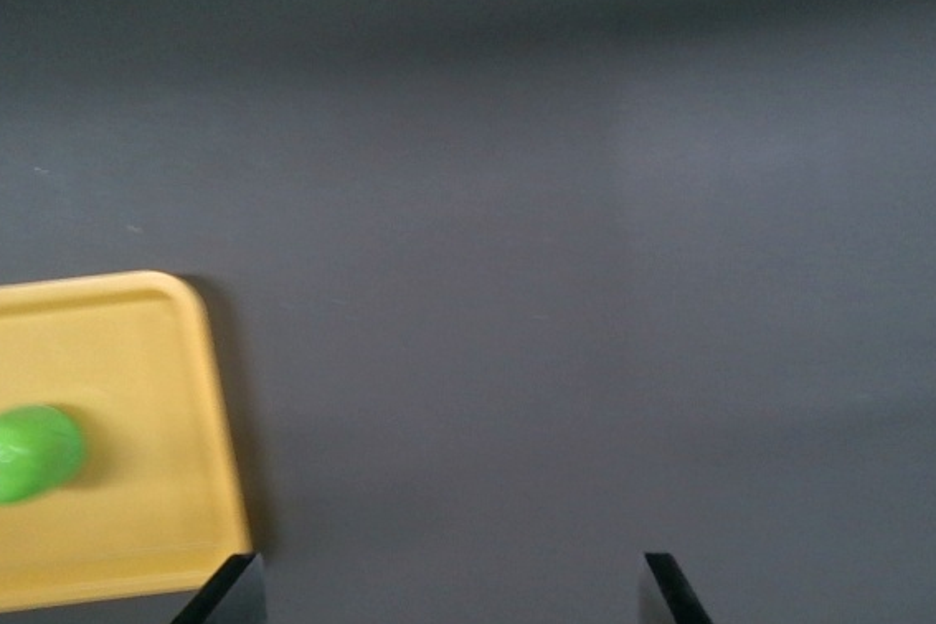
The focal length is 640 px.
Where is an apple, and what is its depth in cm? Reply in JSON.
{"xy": [17, 453], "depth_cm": 47.6}
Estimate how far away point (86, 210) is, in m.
0.507
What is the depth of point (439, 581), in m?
0.572
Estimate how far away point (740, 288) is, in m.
0.537
